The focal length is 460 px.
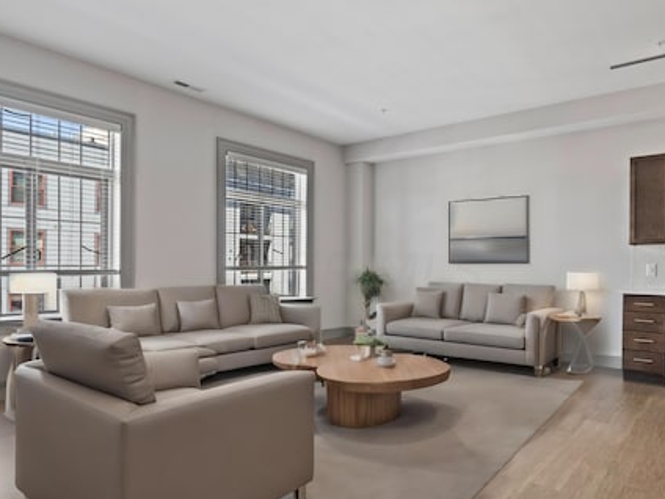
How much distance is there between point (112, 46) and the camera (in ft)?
14.7

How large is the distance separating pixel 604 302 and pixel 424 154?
3318 millimetres

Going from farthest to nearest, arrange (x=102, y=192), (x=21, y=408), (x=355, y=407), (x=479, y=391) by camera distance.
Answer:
(x=102, y=192) → (x=479, y=391) → (x=355, y=407) → (x=21, y=408)

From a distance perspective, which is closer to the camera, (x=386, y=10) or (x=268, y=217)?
(x=386, y=10)

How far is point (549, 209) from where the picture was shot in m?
5.75

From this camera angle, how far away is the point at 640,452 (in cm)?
276

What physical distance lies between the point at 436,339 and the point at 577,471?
9.74ft

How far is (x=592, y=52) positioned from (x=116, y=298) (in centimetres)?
501

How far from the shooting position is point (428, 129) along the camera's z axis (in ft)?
21.7

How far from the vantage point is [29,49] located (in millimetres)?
4542

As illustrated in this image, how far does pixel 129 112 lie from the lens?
5167 mm

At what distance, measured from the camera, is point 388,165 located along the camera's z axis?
7573 mm

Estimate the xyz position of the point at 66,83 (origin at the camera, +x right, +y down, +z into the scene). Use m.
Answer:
(-2.47, -1.55, 4.75)

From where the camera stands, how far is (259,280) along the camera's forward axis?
6565 mm

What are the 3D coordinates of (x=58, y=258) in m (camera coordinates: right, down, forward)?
(-2.60, 0.09, 4.76)

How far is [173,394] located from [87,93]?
3686mm

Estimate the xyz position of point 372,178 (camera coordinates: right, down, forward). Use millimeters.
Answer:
(700, -1184, 7737)

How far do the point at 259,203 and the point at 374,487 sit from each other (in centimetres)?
468

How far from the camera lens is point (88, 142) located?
5.00 metres

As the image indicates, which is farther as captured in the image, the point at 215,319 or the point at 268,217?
the point at 268,217

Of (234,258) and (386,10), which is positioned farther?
(234,258)

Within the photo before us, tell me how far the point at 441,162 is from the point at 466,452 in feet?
16.0

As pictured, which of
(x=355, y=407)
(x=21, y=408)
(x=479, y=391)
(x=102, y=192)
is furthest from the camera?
(x=102, y=192)
